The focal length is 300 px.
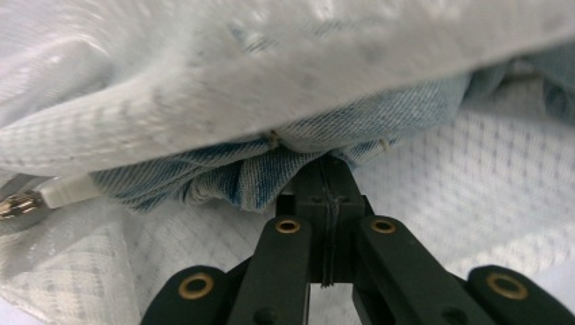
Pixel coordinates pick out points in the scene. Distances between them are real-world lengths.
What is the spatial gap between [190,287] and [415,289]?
43 millimetres

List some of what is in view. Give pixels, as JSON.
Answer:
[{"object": "denim garment", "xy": [319, 136]}]

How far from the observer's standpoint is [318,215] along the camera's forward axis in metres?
0.078

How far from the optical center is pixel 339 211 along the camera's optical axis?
7.8 centimetres

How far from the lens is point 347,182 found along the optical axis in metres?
0.090

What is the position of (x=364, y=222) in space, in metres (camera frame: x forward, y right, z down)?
(0.072, 0.019, 0.015)

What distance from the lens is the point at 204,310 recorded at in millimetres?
52

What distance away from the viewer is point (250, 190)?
0.096 meters

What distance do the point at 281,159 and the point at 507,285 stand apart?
65 mm

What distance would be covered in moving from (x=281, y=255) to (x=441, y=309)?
0.030 m

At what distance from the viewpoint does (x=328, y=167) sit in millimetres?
100

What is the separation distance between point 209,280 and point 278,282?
0.014 m

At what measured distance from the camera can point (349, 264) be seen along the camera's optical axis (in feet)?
0.265

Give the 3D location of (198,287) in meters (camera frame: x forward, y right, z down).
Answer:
(0.059, -0.018, 0.025)

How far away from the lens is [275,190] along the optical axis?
0.095 m
